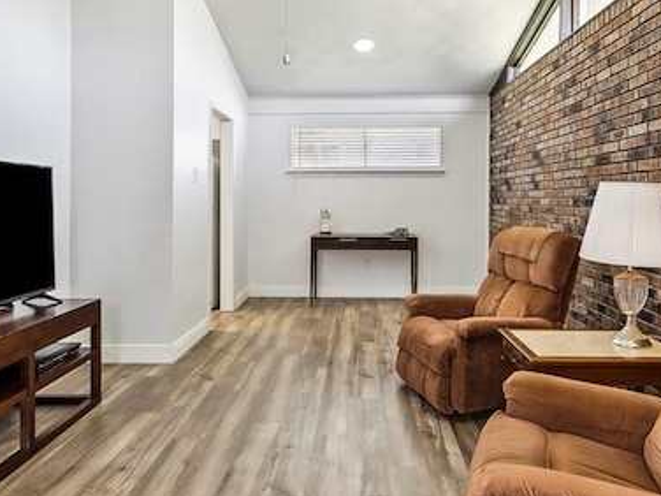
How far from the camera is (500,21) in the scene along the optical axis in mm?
4909

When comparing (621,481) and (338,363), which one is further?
(338,363)

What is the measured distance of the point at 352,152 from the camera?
6.63 meters

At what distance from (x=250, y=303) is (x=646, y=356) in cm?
472

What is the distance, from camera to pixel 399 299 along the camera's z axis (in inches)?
262

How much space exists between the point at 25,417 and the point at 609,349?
97.8 inches

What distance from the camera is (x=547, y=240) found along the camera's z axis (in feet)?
10.4

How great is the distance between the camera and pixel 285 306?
6236 millimetres

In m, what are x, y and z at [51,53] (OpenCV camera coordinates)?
(-1.83, -1.28, 3.82)

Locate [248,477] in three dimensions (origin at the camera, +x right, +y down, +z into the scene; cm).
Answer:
(-34, 95, 254)

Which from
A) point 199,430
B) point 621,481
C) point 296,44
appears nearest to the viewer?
point 621,481

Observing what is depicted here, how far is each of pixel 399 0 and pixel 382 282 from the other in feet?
10.4

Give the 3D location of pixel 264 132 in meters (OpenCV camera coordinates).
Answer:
(-0.75, -1.32, 6.64)

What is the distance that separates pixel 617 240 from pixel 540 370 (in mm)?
566

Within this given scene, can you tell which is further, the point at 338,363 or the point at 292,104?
the point at 292,104

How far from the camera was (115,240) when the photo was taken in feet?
13.6

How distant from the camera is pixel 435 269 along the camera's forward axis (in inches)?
262

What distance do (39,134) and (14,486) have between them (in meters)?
2.16

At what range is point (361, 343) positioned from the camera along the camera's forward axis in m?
4.74

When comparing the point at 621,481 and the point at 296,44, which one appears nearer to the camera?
the point at 621,481

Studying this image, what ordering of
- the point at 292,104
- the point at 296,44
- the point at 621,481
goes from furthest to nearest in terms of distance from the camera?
1. the point at 292,104
2. the point at 296,44
3. the point at 621,481

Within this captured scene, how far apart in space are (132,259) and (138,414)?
1244 millimetres

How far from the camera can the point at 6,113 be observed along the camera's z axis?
3.36 m
